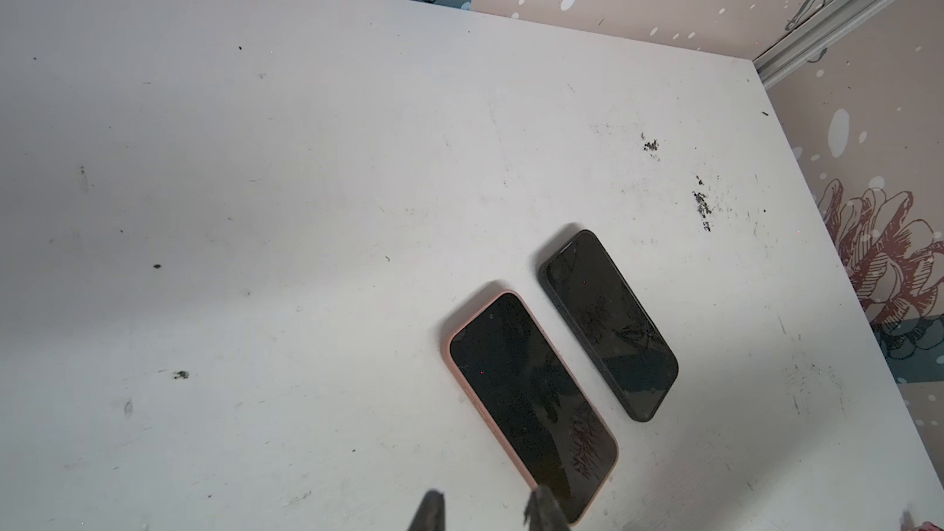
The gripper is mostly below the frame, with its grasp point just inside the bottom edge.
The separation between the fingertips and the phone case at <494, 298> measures 20.0 cm.
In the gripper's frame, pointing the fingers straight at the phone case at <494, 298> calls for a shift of 1.0 cm to the right and 5.4 cm down.
